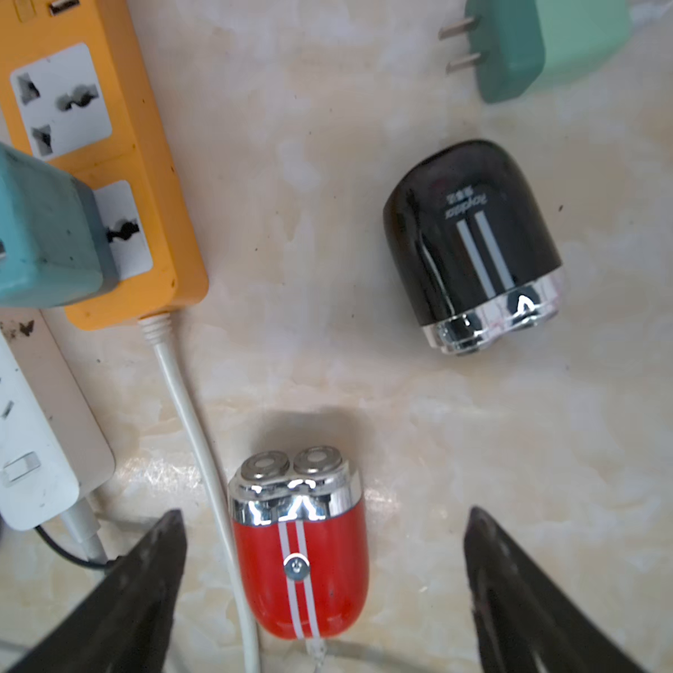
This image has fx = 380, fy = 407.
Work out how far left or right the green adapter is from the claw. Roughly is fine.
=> Approximately 8cm right.
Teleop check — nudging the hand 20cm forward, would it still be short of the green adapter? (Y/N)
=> N
